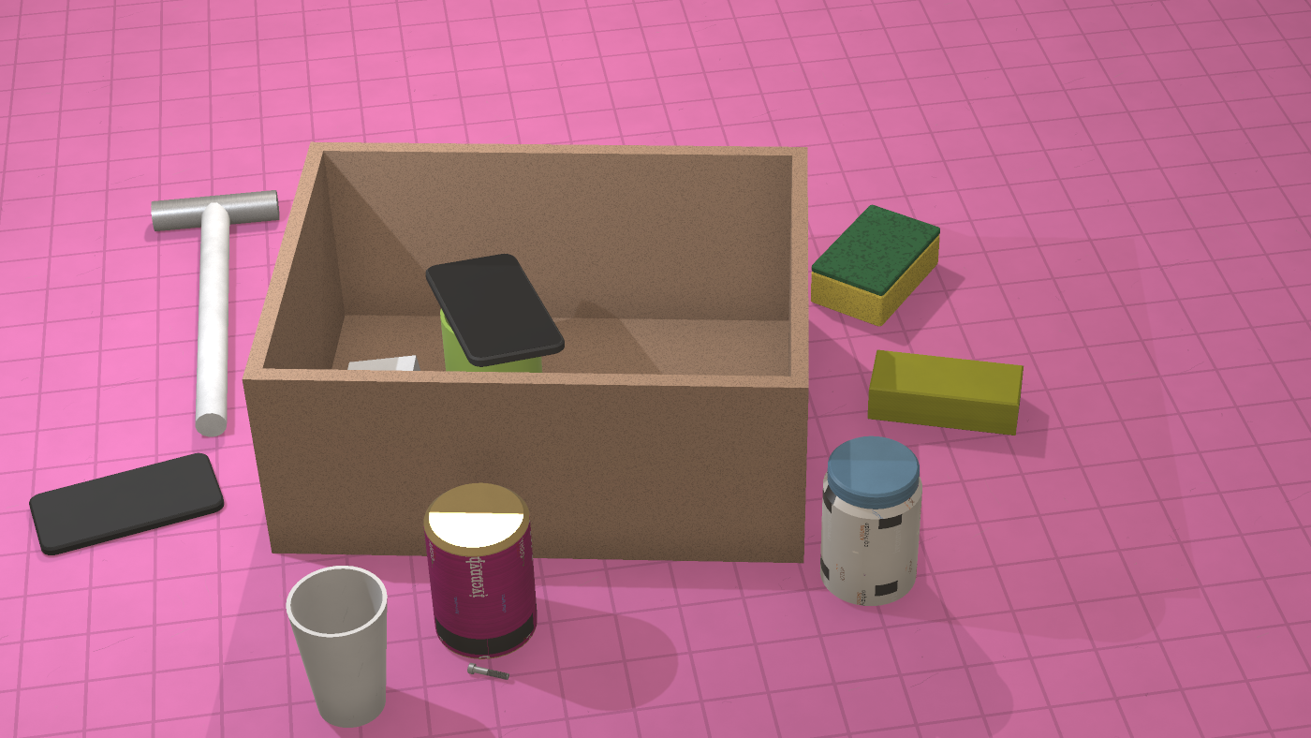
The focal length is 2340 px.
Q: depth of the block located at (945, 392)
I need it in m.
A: 1.84 metres
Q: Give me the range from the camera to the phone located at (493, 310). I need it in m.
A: 1.82 metres
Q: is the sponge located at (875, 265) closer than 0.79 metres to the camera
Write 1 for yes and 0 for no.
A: 0
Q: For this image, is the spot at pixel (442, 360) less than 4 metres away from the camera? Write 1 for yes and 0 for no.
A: 1
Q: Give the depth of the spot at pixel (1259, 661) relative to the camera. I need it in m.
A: 1.66 metres
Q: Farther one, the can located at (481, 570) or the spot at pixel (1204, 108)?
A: the spot at pixel (1204, 108)
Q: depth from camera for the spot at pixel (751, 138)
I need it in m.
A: 2.18 metres
